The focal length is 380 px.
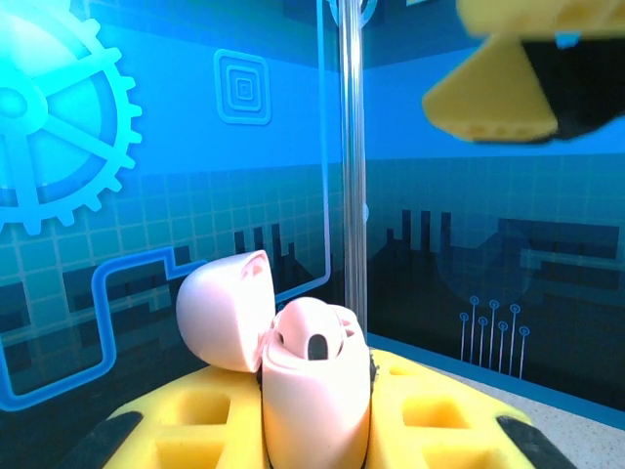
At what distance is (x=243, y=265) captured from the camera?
0.078 metres

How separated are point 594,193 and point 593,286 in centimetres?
15.0

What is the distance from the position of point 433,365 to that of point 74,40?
0.795 meters

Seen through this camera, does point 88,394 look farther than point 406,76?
No

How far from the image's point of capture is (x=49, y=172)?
445 mm

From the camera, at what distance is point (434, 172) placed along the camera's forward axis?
75.0cm

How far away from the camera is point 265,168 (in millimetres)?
693

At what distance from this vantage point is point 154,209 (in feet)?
1.788

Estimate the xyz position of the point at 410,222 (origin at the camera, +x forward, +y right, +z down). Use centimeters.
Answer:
(80.3, 20.7, -2.5)

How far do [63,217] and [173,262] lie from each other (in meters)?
0.160

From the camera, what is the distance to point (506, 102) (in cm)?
18.1

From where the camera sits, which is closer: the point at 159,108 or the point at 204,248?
the point at 159,108

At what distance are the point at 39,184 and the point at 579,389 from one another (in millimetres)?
868

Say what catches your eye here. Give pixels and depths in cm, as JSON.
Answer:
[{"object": "pale pink case", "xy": [314, 391], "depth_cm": 6.6}, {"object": "lid", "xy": [228, 308], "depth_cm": 7.1}]

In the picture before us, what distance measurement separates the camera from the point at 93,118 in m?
0.475

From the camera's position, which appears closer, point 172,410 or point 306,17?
point 172,410

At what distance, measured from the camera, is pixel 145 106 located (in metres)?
0.522

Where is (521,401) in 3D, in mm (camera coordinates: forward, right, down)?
(633, 353, 281)
